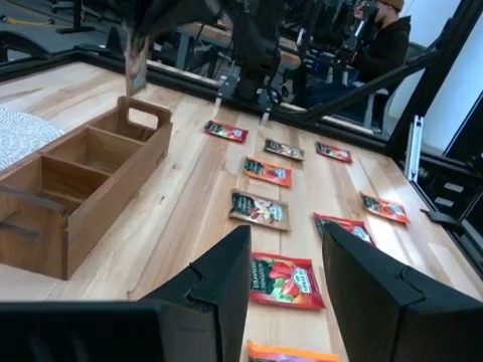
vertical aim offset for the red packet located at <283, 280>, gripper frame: Down by 5.4 inches.
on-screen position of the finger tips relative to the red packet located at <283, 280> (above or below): Above.
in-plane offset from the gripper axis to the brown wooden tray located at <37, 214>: Left by 6.2 inches, down by 1.5 inches.
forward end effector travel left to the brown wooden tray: 3.9 inches.
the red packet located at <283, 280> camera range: 12.2 inches.
